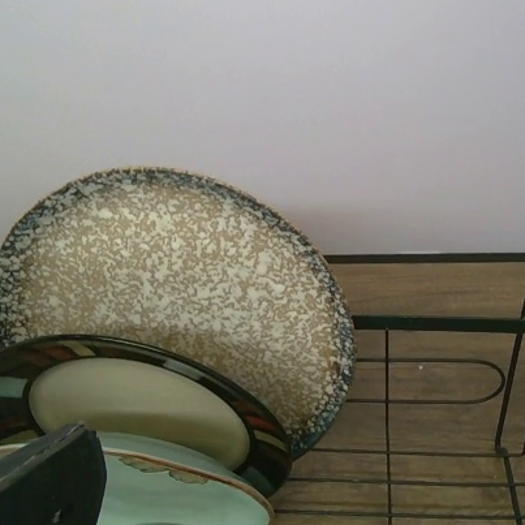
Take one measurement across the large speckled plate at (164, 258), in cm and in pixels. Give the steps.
Real size ≈ 24.9 cm
Edge pixels: (15, 226), (353, 355)
Apparent size = sqrt((353 - 15)^2 + (355 - 226)^2) = 362 px
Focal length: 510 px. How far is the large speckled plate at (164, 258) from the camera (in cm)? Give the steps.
Distance from the camera = focal length * real size / apparent size = 510 * 24.9 / 362 = 35.1 cm
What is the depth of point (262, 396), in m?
0.406
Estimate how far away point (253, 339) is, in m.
0.382
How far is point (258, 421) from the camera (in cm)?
33.9
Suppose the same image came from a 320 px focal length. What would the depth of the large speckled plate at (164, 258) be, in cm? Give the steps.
Distance from the camera = focal length * real size / apparent size = 320 * 24.9 / 362 = 22.0 cm
